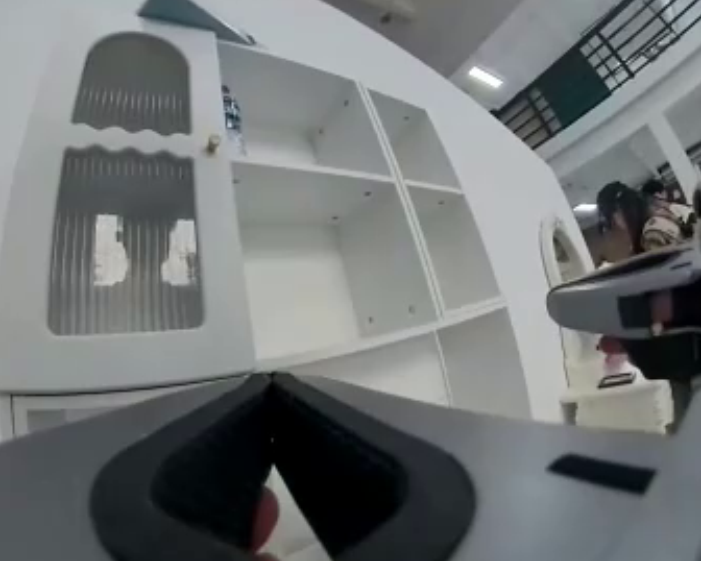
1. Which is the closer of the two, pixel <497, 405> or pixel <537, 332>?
Pixel <497, 405>, it seems.
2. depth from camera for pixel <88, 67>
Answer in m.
Maybe 0.294 meters.
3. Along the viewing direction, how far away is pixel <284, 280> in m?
I'd estimate 0.712 meters.
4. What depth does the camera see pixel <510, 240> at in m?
Somewhere near 1.435 meters.
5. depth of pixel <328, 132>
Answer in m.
It's 0.824 meters away.
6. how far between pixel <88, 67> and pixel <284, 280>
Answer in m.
approx 0.577 meters
